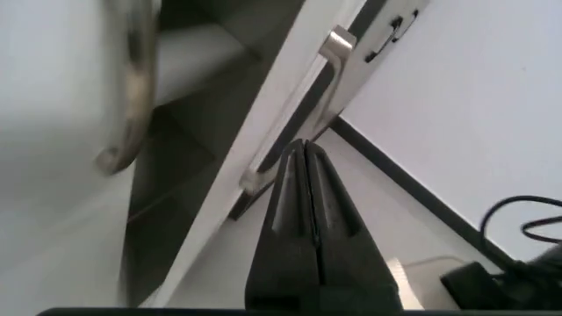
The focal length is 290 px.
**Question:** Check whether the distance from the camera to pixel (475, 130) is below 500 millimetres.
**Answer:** Nope.

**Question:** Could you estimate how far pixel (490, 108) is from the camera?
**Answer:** 893 millimetres.

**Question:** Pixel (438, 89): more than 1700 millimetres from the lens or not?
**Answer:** Nope.

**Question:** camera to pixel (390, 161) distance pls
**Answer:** 1091 millimetres.

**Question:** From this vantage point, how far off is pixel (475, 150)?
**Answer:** 963 millimetres.

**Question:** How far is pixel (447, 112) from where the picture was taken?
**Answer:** 966 millimetres.

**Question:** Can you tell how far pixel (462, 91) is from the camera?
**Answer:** 910 millimetres.

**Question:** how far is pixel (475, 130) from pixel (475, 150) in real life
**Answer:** 72 millimetres.

